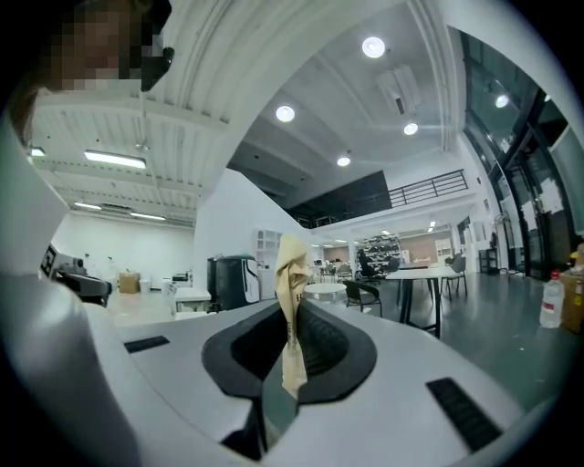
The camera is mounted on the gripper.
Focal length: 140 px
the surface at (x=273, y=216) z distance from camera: 4.63 m
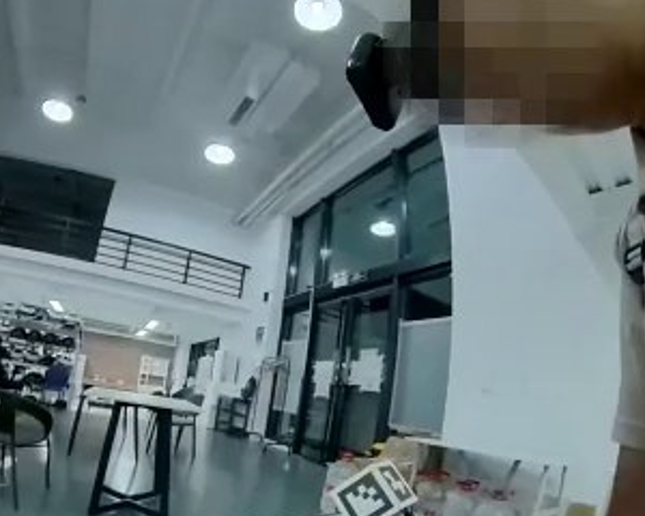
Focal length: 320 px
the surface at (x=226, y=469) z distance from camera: 2.96 m
